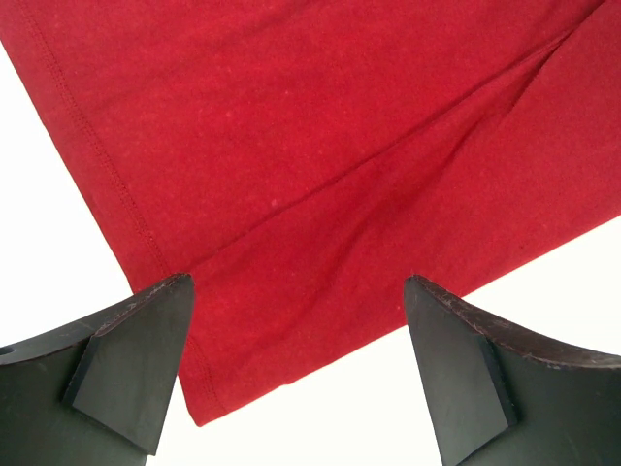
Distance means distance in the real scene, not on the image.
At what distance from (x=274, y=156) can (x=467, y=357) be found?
0.204 metres

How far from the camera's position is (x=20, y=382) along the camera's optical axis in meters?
0.063

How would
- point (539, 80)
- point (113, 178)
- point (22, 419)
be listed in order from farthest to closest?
point (113, 178) → point (539, 80) → point (22, 419)

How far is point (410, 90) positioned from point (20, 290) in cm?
32.7

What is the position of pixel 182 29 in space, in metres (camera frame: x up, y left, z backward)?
(0.142, 0.089, -0.256)

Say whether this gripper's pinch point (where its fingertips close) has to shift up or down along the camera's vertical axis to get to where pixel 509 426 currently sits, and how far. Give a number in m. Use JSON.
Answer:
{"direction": "down", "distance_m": 0.019}

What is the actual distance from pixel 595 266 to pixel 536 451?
24.9 cm

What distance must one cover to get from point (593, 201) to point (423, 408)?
0.619 ft

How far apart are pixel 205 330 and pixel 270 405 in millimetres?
78

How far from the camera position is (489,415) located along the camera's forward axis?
0.259 feet

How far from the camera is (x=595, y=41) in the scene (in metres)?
0.237

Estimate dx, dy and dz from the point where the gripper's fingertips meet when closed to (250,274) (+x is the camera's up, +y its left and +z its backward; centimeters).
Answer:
(-1.0, 3.9, -12.5)

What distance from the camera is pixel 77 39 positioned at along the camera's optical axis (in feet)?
0.856

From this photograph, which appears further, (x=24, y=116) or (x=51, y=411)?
(x=24, y=116)

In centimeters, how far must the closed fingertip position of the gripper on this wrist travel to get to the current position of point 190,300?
4.3

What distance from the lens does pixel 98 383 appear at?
85 mm

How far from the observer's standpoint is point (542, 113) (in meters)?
0.246

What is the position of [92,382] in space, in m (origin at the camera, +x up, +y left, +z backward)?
(-0.032, 0.049, -0.083)

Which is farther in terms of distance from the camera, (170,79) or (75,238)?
(75,238)

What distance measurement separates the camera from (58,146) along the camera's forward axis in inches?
10.72

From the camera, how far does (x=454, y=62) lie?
0.811 ft

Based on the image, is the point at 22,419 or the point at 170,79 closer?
the point at 22,419

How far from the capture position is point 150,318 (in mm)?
112

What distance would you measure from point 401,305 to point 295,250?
0.278ft

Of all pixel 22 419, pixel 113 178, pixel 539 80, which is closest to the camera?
pixel 22 419

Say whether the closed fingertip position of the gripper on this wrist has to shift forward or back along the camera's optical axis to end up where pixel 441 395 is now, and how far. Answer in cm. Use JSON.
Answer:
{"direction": "back", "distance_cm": 4.1}

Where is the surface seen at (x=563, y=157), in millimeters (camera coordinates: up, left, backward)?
(54, -166, -250)
